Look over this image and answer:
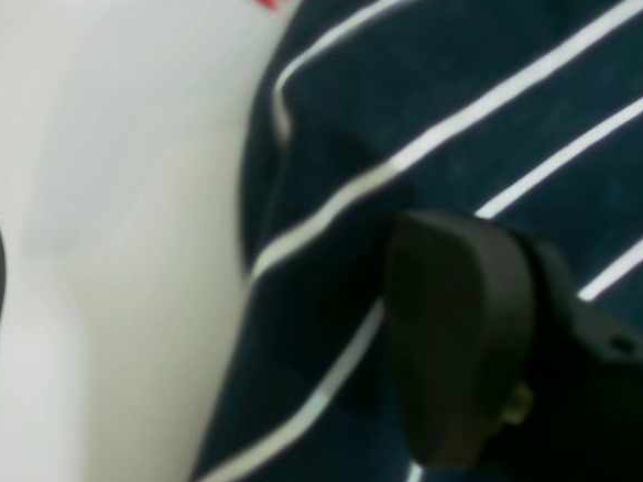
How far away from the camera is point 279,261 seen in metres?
0.113

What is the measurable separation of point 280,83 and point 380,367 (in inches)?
2.45

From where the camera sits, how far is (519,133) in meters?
0.133

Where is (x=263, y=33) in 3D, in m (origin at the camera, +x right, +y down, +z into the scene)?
(-0.014, -0.046, 0.138)

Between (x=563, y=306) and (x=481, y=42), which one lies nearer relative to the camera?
(x=563, y=306)

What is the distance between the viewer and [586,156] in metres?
0.139

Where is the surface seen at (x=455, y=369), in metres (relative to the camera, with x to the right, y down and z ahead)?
(0.017, 0.017, 0.084)

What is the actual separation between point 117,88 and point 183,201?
0.029 m

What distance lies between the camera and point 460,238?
0.087m

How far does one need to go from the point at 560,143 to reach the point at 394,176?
0.131ft

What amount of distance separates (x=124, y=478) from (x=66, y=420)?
19mm

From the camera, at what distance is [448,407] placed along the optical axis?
84 mm

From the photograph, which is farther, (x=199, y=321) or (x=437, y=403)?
(x=199, y=321)

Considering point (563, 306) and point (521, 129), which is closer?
point (563, 306)

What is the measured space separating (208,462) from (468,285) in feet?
0.227

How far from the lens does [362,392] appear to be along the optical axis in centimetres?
11.6

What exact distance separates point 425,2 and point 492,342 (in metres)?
0.079

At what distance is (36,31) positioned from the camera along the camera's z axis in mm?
124

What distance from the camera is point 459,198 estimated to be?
127 millimetres

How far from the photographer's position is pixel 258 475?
11.1 cm

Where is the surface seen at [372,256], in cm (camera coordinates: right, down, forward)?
(0.9, 0.3, 11.8)
